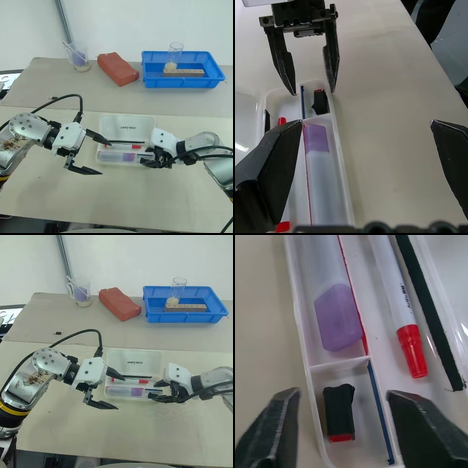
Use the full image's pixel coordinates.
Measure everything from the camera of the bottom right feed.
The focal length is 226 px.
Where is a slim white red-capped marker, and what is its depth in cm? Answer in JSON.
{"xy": [399, 302], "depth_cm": 14.4}
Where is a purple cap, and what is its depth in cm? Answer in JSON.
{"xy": [331, 299], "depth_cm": 13.7}
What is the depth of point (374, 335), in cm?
14.8
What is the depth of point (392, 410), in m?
0.103
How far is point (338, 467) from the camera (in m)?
0.122
